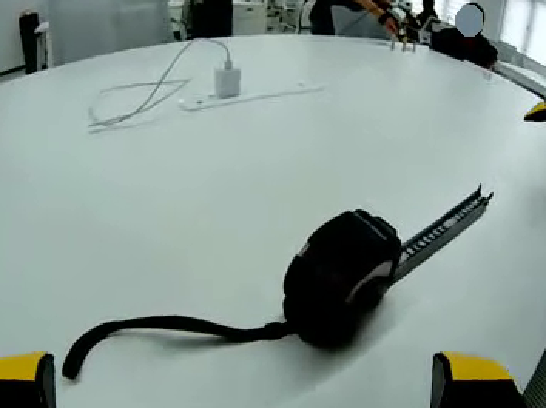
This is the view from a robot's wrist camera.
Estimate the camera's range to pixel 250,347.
0.214 meters
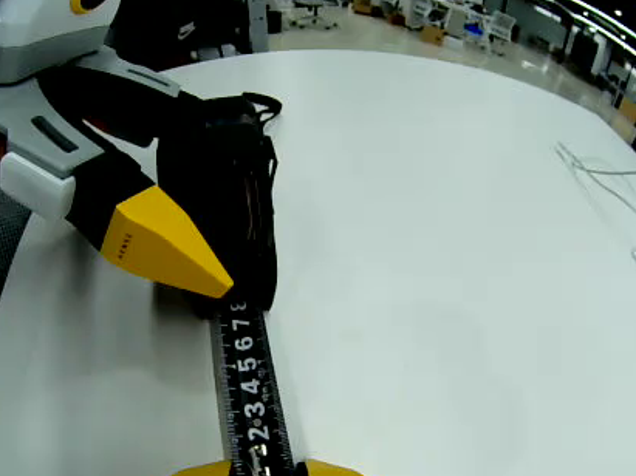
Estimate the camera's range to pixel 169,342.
0.143 meters
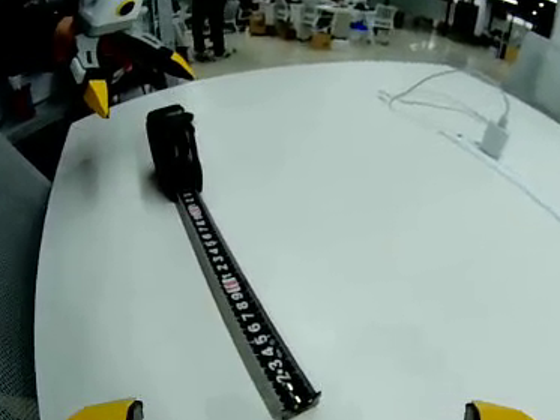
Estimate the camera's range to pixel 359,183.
0.329 meters
